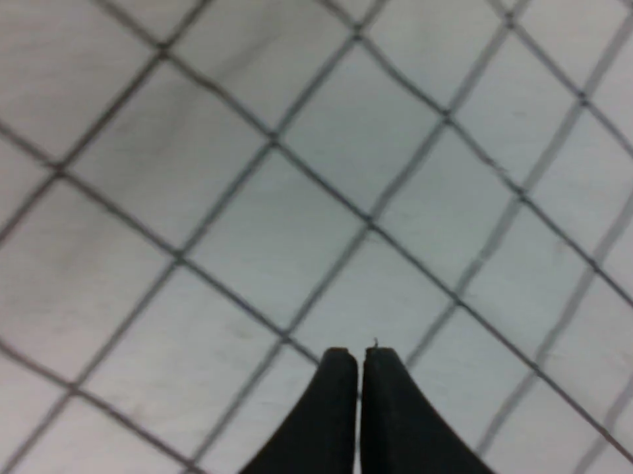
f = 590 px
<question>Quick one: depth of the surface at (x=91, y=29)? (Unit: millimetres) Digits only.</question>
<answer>180</answer>
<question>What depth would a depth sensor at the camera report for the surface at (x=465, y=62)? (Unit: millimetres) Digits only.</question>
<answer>219</answer>
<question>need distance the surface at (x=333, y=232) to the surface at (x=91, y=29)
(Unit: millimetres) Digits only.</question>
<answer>94</answer>
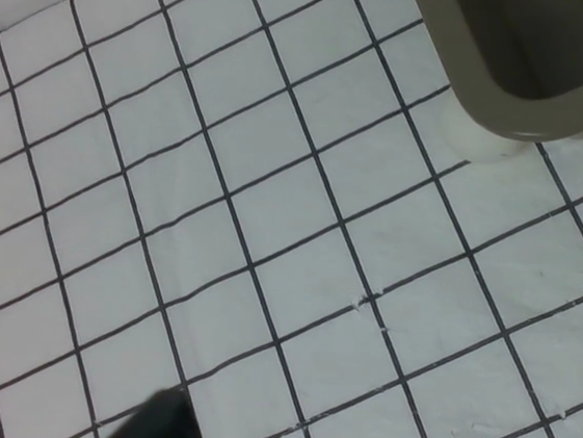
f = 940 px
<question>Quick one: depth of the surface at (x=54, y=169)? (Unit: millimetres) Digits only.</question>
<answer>499</answer>
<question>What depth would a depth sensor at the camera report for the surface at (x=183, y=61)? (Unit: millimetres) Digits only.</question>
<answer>492</answer>
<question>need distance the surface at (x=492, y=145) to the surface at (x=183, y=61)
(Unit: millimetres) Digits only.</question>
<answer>174</answer>
